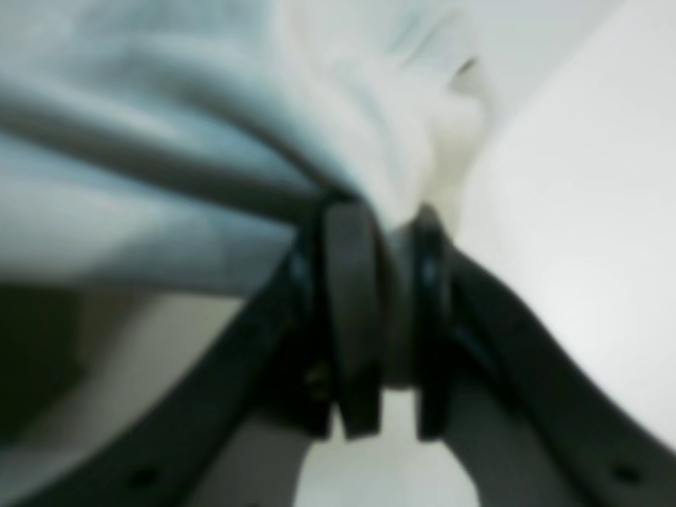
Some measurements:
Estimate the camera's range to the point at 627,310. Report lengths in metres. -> The depth is 0.234 m.
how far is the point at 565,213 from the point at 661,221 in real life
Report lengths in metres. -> Straight line: 0.051 m.
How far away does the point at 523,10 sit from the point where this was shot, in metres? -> It's roughly 0.253 m from the lens.
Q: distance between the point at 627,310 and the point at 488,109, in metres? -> roughly 0.108 m
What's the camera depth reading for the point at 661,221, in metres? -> 0.245 m, roughly.
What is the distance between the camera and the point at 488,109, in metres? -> Around 0.240 m.
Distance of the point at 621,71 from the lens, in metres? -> 0.256 m.
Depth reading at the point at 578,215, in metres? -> Approximately 0.238 m.
